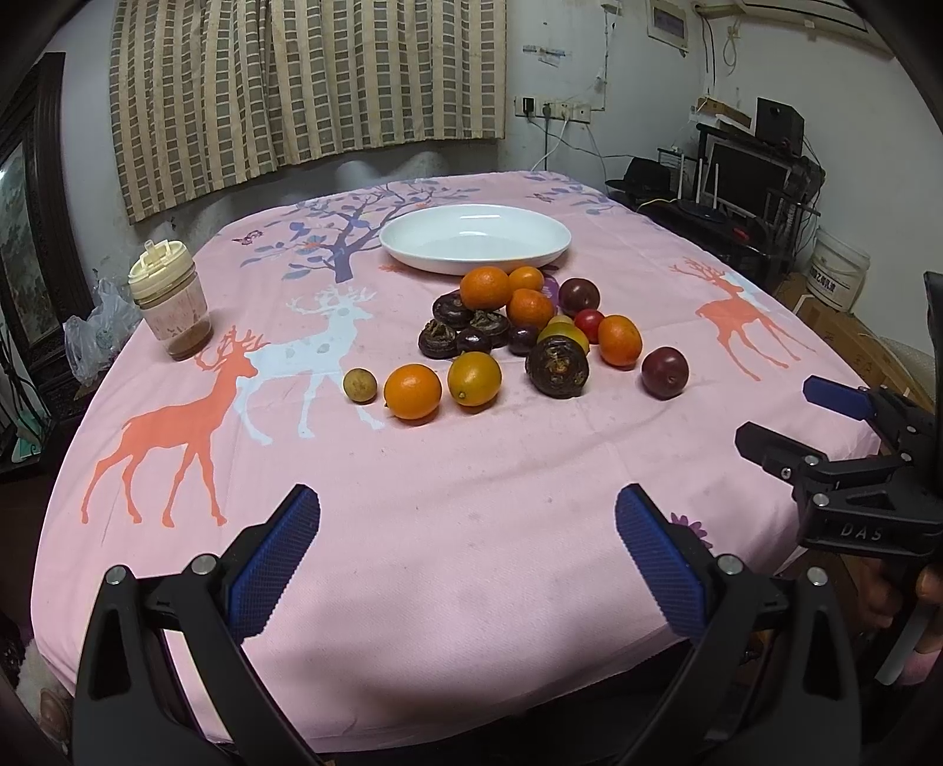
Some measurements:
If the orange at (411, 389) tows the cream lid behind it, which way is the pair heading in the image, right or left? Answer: right
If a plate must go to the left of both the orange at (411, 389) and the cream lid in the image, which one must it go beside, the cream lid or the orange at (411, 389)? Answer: the cream lid
